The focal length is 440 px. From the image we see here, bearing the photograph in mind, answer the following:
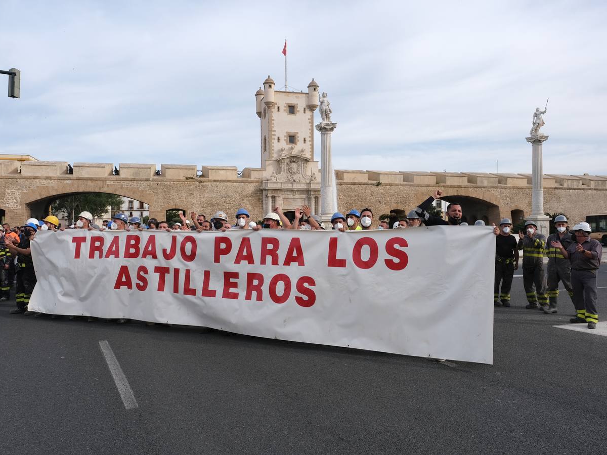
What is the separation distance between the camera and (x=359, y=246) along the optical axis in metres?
5.57

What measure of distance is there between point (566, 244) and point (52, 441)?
926 centimetres

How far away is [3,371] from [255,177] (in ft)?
104

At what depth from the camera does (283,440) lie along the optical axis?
10.7ft

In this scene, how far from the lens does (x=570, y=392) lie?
4.26 metres

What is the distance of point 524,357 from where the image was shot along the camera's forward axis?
5388 mm

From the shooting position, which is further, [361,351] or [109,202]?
[109,202]

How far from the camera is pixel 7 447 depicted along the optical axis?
311cm

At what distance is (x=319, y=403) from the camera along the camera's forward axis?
3969mm

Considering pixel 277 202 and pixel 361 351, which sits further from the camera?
pixel 277 202

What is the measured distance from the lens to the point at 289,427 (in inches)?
136

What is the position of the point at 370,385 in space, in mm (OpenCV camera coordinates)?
(665, 1576, 4403)

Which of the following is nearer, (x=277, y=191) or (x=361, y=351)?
(x=361, y=351)

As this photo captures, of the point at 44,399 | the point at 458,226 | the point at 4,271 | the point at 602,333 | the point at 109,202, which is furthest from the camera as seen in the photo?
the point at 109,202

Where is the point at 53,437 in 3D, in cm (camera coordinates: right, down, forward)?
(-188, 158, 327)

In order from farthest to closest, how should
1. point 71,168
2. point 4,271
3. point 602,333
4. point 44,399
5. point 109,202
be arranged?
point 109,202 > point 71,168 > point 4,271 > point 602,333 > point 44,399

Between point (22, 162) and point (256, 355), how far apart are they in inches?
1380

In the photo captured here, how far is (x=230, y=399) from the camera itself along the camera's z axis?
4.04 meters

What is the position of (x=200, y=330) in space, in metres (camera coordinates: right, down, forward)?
(-1.62, 1.61, 6.88)

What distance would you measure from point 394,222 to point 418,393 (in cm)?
861

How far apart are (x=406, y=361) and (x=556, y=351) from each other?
2.05 metres

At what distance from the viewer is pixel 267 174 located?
119 ft

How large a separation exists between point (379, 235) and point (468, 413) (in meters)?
2.32
